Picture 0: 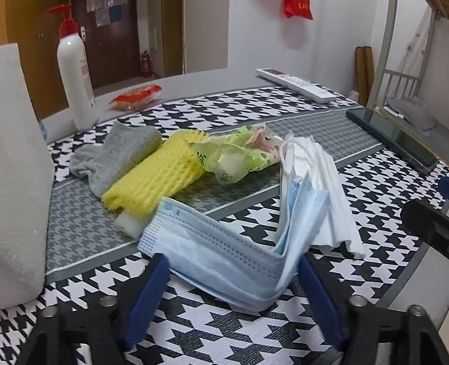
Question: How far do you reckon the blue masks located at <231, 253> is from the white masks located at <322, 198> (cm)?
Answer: around 7.4 cm

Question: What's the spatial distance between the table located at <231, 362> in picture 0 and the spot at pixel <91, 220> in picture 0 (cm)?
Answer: around 14.9 cm

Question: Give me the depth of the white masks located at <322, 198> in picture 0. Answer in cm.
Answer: around 13.8 cm

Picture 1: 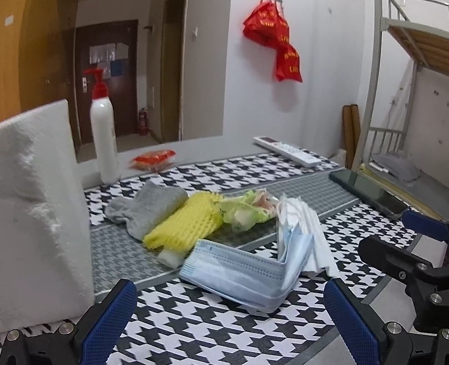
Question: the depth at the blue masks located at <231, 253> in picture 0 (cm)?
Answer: around 10.4 cm

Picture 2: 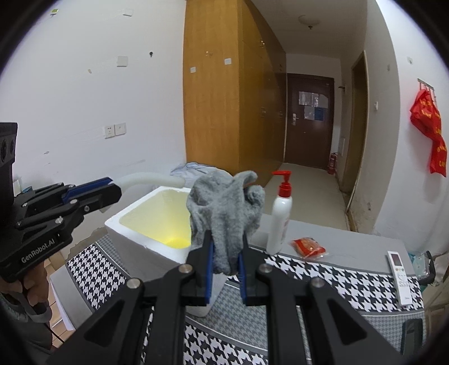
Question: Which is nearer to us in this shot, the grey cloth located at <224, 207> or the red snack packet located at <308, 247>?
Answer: the grey cloth

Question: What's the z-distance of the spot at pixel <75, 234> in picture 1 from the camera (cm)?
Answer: around 15.9 cm

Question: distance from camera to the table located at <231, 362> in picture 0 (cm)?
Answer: around 9.0 cm

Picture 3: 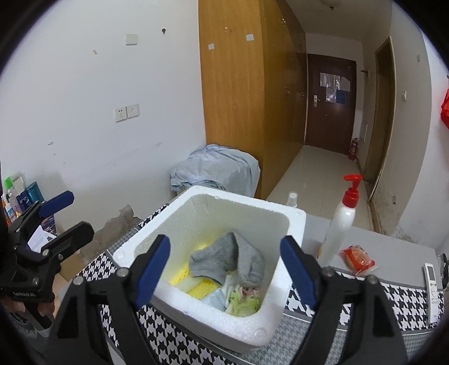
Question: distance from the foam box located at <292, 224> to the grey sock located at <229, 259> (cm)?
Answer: around 12.6 cm

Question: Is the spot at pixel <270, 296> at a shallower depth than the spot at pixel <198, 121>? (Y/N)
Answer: Y

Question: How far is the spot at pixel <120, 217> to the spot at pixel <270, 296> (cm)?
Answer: around 120.4 cm

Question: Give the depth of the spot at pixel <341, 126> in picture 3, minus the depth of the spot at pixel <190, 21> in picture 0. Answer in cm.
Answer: 124.8 cm

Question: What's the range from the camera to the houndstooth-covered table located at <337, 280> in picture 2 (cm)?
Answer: around 28.4 cm

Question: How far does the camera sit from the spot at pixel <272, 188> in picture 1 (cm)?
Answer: around 35.7 cm

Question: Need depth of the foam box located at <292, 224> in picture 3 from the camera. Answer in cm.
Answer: around 18.9 cm

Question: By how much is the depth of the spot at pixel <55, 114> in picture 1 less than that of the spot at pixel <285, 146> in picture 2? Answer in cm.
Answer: 343.9 cm

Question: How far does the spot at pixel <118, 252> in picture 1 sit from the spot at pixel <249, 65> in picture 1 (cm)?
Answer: around 143.8 cm

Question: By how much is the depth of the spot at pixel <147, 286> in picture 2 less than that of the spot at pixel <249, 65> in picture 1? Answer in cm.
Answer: 127.0 cm

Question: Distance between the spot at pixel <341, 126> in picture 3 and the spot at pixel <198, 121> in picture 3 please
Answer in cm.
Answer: around 299.8 cm

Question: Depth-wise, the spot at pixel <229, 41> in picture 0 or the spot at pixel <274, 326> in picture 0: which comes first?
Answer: the spot at pixel <274, 326> in picture 0

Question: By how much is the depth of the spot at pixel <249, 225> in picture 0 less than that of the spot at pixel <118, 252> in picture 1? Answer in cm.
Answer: 5.6 cm

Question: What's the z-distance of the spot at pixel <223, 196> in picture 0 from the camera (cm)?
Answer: around 18.2 cm

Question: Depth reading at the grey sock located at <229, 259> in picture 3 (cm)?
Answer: around 26.4 cm

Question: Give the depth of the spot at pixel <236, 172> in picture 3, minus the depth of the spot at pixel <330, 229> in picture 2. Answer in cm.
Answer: 78.5 cm

